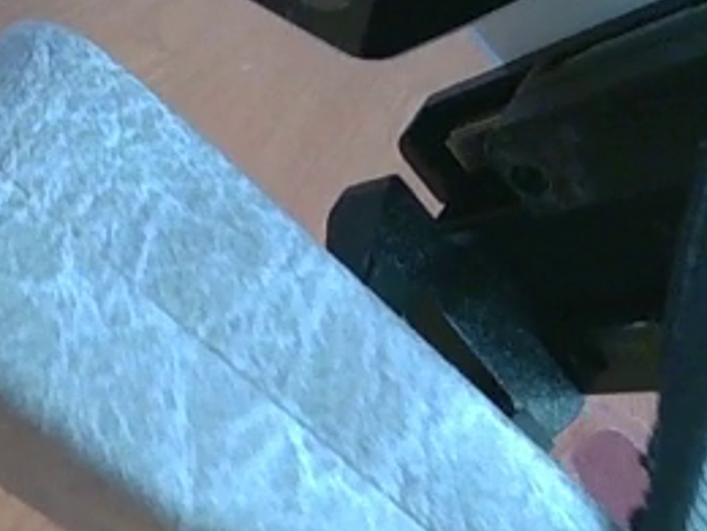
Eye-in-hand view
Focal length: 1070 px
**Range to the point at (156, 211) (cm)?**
About 10cm.

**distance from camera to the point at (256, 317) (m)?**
About 0.10m.

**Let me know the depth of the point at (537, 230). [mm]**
About 214mm.

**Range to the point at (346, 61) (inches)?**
About 22in.

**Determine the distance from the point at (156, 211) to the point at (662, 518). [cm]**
About 7cm.

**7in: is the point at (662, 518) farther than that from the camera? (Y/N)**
N.

